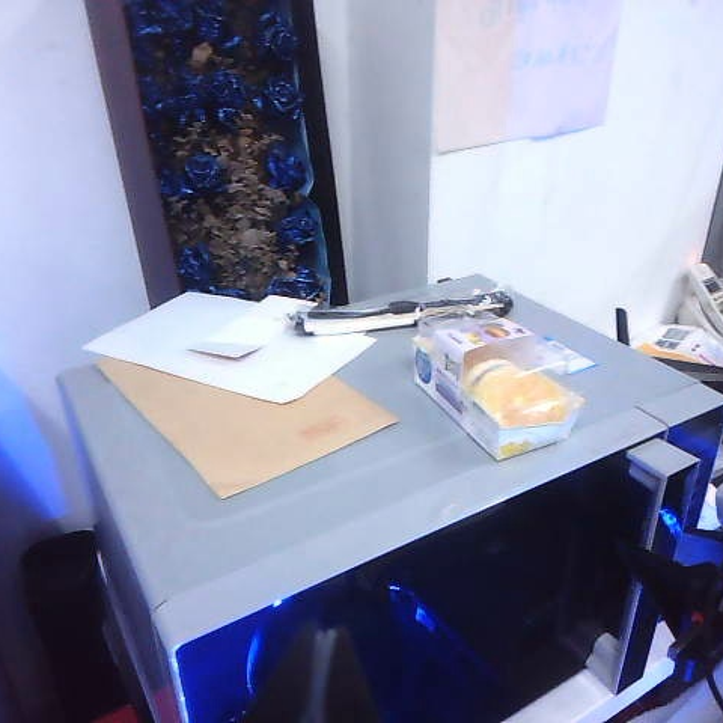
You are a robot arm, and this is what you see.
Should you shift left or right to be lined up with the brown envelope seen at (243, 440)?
left

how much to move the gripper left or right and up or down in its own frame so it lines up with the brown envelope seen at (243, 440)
9.7cm left / 19.9cm down

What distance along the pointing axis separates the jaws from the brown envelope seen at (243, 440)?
32.6cm

